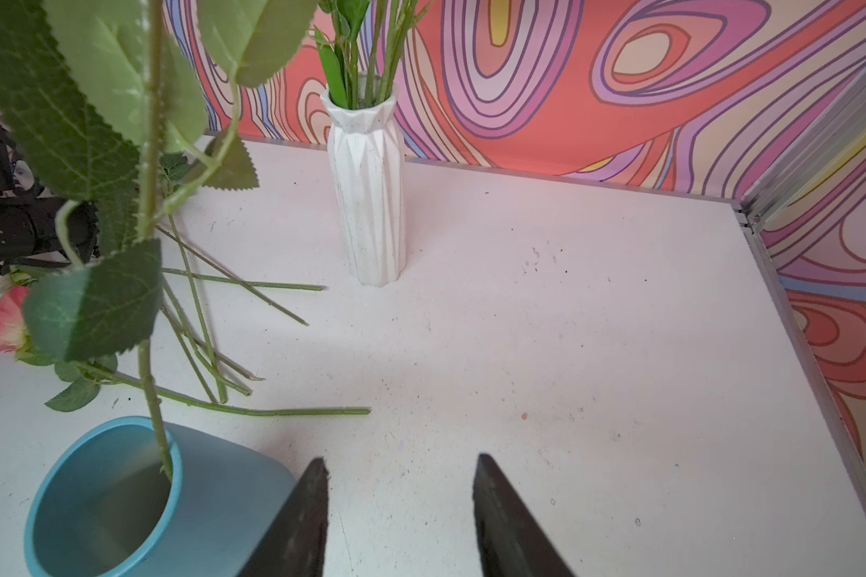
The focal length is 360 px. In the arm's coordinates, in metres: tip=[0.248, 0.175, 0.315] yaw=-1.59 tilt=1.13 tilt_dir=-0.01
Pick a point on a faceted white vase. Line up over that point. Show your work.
Faceted white vase: pixel (364, 142)
Where the gripper would land: (403, 545)
Offset right in the picture: about -0.038 m
Offset up in the picture: about 0.283 m
Picture right, in the arm's axes = (cos(yaw), sin(yaw)) = (cos(-1.59), sin(-1.59)) = (-0.019, -1.000)
Picture up, in the arm's axes = (-sin(yaw), cos(yaw)) = (1.000, -0.019)
Move = offset right * picture right + offset up * picture up = -0.038 * (-0.019, -1.000) + 0.283 * (1.000, -0.019) = (0.284, 0.033) m
Goal = tip + move = (0.248, 0.175) + (0.284, 0.033) = (0.532, 0.208) m
Length of the move = sqrt(0.284^2 + 0.033^2) = 0.286 m
Lined up already (within 0.02 m)? 0.286 >= 0.02, so no
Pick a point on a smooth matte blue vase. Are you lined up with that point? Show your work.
Smooth matte blue vase: pixel (123, 530)
Where the gripper would land: (403, 545)
Offset right in the picture: about -0.175 m
Offset up in the picture: about -0.002 m
Picture right, in the arm's axes = (cos(yaw), sin(yaw)) = (cos(-1.59), sin(-1.59)) = (-0.019, -1.000)
Picture up, in the arm's axes = (-sin(yaw), cos(yaw)) = (1.000, -0.019)
Move = offset right * picture right + offset up * picture up = -0.175 * (-0.019, -1.000) + (-0.002) * (1.000, -0.019) = (0.001, 0.175) m
Goal = tip + move = (0.248, 0.175) + (0.001, 0.175) = (0.249, 0.350) m
Length of the move = sqrt(0.001^2 + 0.175^2) = 0.175 m
Lined up (within 0.02 m)? 0.175 >= 0.02, so no
